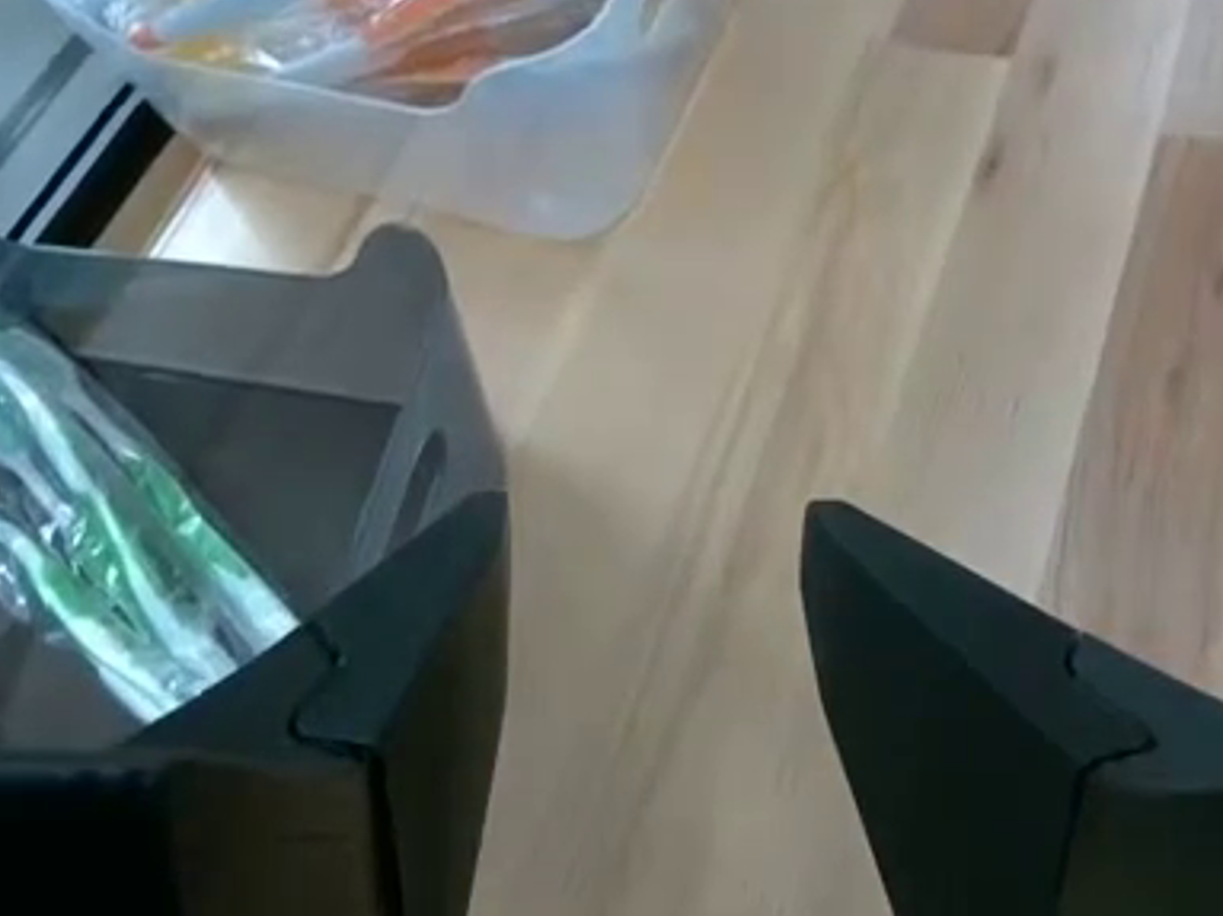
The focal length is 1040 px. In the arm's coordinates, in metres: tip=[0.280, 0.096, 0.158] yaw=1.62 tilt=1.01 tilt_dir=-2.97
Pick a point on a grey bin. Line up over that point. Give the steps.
Grey bin: at (20, 502)
Where the gripper would land: (745, 865)
Error right in the image ≈ -0.191 m
Error up in the image ≈ 0.095 m
Image right, in the arm's axes = (cos(yaw), sin(yaw)) = (cos(1.62), sin(1.62)) = (-0.049, 0.999)
Image up, in the arm's axes = (-sin(yaw), cos(yaw)) = (-0.999, -0.049)
Move = error right × image right + error up × image up = -0.191 × (-0.049, 0.999) + 0.095 × (-0.999, -0.049) = (-0.086, -0.195) m
Target = tip + move = (0.280, 0.096) + (-0.086, -0.195) = (0.194, -0.099) m
Length of the move = √((-0.086)² + (-0.195)²) = 0.213 m
Lined up to begin with (within 0.02 m)? 0.213 ≥ 0.02, so no
